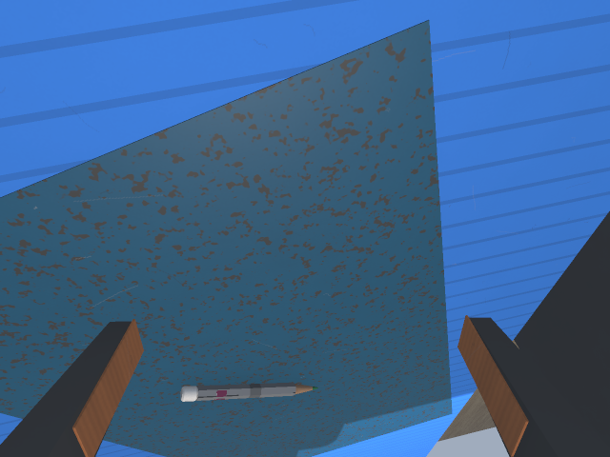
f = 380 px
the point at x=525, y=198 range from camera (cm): 16.3
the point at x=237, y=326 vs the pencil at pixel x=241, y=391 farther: pencil at pixel x=241, y=391
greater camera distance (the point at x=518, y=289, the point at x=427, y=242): point at x=518, y=289
